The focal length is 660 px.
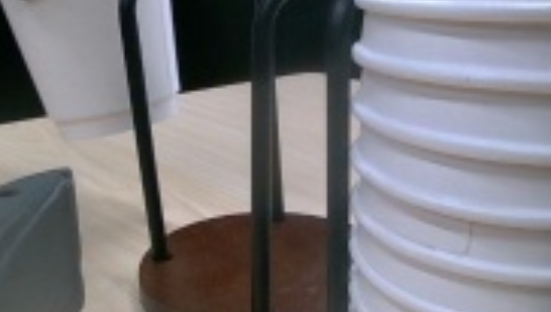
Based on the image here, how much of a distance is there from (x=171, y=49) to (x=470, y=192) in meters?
0.199

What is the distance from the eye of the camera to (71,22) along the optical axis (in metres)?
0.277

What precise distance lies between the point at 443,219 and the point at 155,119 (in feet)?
0.619

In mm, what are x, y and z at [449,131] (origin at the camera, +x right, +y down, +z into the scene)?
(37, -5, 140)

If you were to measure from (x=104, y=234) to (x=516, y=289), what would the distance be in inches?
9.01

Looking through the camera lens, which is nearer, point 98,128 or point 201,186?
point 98,128

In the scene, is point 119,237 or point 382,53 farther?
point 119,237

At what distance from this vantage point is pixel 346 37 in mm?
175

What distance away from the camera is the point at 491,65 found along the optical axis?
5.20 inches

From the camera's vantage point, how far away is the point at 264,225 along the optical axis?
0.711ft

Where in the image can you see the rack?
[243,268]

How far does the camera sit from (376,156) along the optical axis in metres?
0.162

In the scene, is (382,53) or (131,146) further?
(131,146)

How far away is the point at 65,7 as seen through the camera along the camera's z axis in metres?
0.275

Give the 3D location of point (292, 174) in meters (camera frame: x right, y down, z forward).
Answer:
(0.010, 0.011, 0.406)

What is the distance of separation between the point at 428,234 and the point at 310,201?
216 mm

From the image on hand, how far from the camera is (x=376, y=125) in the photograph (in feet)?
0.515

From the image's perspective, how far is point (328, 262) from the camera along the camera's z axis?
0.634ft
